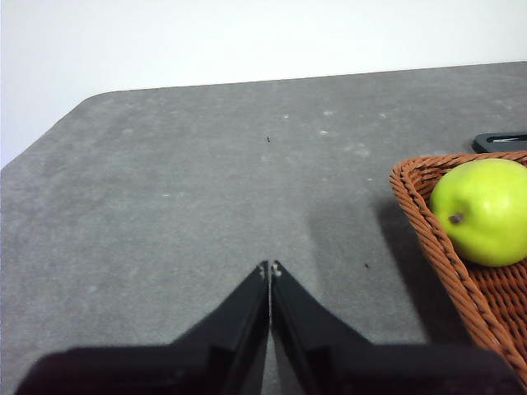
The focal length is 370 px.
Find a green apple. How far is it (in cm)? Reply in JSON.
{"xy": [484, 210], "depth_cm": 23.1}
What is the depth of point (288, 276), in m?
0.114
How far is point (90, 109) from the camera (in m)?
0.663
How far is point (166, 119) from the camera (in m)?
0.596
